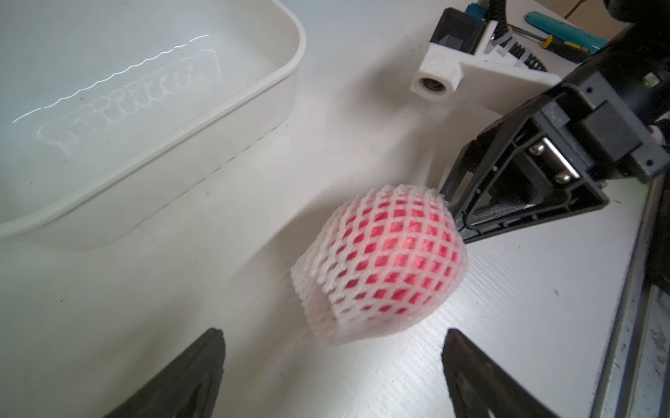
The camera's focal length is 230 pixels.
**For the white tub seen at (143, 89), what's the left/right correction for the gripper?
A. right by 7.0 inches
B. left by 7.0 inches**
B. left by 7.0 inches

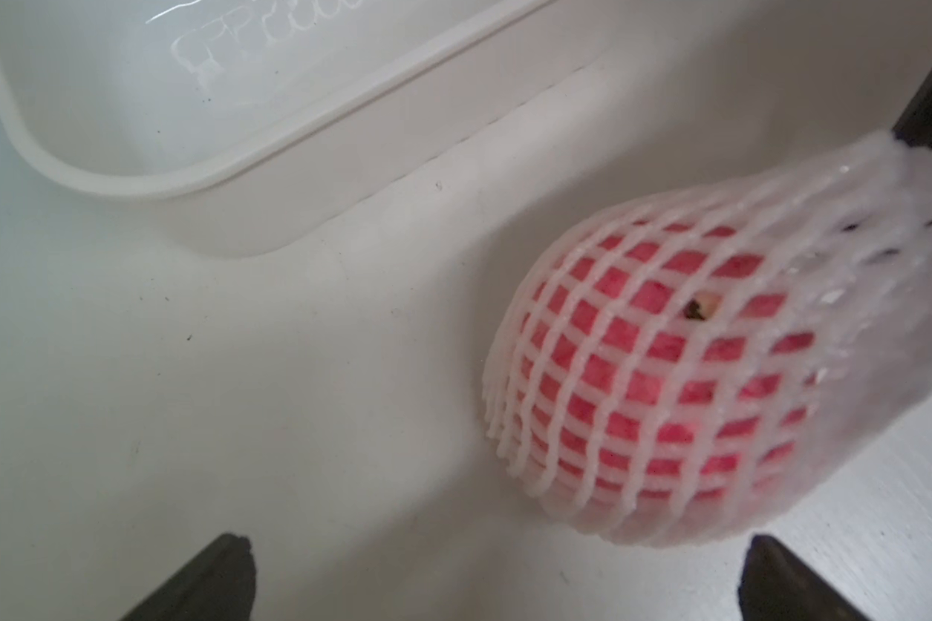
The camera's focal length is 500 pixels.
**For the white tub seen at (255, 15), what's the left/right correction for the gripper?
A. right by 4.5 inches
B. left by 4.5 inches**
B. left by 4.5 inches

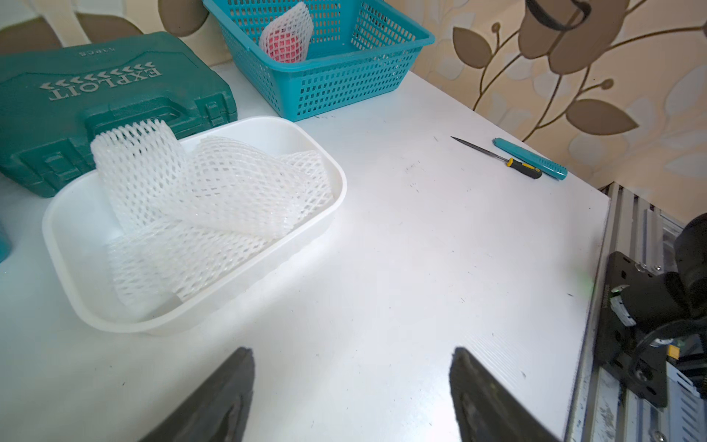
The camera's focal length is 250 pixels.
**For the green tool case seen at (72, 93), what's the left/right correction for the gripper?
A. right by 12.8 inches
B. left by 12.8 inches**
B. left by 12.8 inches

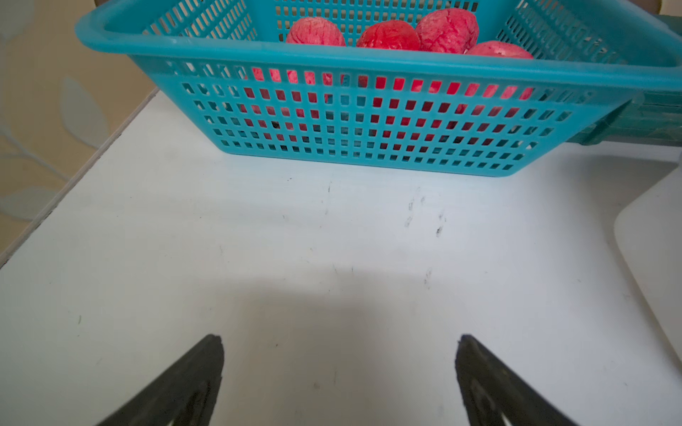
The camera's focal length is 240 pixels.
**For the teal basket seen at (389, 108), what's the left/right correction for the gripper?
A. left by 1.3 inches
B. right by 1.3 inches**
B. right by 1.3 inches

